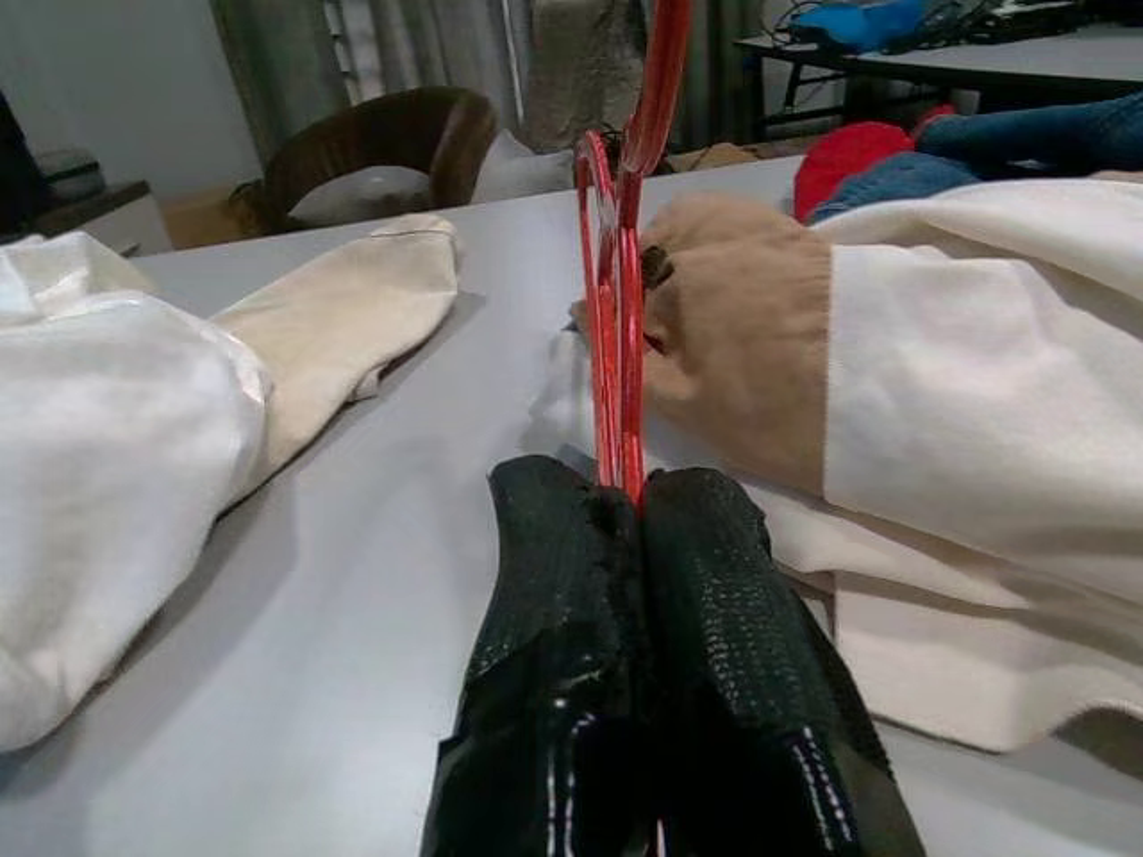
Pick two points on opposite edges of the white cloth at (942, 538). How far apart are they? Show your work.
Physical size ≈ 14.3 cm
Edge pixels: (942, 195), (942, 736)
Size in the image = 736 - 195 = 541 px
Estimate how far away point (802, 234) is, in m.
0.20
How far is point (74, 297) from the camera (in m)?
0.35
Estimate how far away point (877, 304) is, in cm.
18.4
